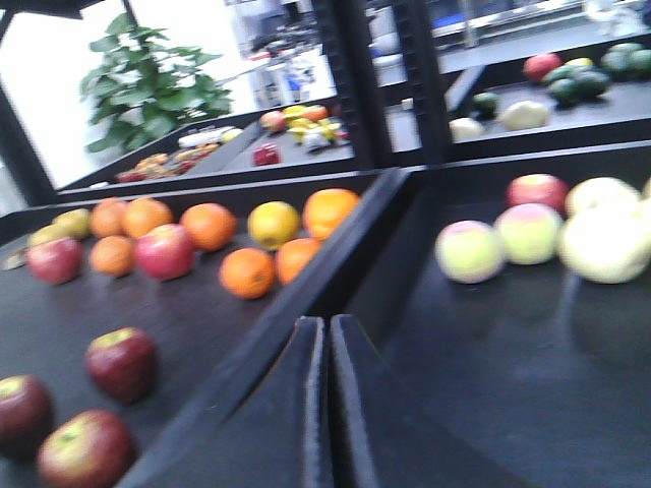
| the spot at (21, 205) depth (meters) | 1.476 |
| the spot at (513, 96) camera depth (meters) | 1.368 |
| 3D distance between the spot at (122, 176) and the spot at (524, 230) (meters) | 1.426 |
